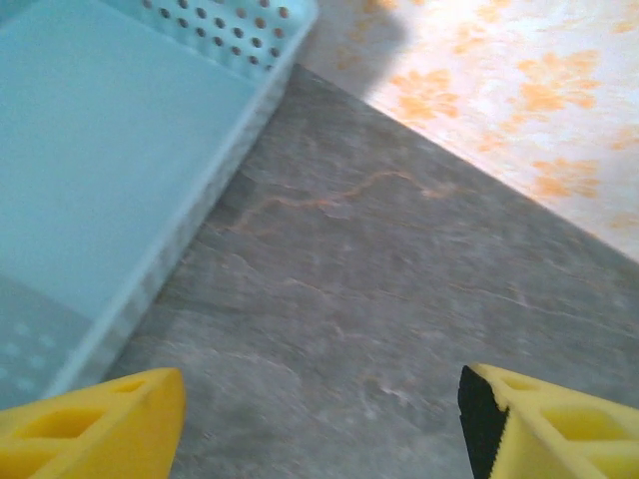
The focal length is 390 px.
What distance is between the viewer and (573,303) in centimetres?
33.2

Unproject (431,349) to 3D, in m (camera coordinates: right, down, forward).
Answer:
(0.083, 0.078, 0.279)

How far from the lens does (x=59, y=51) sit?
27.7cm

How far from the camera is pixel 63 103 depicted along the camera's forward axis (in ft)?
0.867

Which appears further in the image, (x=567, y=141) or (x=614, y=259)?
(x=614, y=259)

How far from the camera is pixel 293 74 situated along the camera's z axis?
335 mm

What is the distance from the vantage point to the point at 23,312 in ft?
0.706

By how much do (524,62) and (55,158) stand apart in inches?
12.66

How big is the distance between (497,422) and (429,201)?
0.269 meters

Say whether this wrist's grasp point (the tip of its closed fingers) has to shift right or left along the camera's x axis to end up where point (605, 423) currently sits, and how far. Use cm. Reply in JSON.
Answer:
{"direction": "right", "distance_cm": 4.8}

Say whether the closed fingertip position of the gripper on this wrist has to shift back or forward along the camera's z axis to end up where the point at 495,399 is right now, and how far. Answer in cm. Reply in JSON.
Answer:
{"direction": "back", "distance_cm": 1.9}

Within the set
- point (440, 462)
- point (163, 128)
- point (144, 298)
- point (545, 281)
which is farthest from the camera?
point (545, 281)

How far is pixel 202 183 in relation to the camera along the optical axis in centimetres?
18.3

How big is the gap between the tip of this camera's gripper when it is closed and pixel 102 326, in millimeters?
100

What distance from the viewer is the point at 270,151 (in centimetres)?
30.0

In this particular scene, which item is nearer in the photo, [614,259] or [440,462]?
[440,462]

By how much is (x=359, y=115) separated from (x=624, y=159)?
0.685 feet

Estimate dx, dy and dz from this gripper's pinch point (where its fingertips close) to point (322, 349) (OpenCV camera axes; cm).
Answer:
(0.4, 3.7, 16.3)

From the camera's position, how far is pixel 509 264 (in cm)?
32.7

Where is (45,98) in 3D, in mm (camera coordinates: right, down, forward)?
(-182, -96, 262)

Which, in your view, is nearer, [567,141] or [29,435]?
[29,435]

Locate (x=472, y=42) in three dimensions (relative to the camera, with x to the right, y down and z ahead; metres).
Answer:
(0.111, -0.139, 0.273)

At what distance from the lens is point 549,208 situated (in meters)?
0.365

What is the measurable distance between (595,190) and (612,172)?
0.023 meters

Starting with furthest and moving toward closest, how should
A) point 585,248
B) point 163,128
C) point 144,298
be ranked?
point 585,248 > point 163,128 > point 144,298

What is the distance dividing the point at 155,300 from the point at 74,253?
5.5 cm

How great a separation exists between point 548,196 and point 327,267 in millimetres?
226
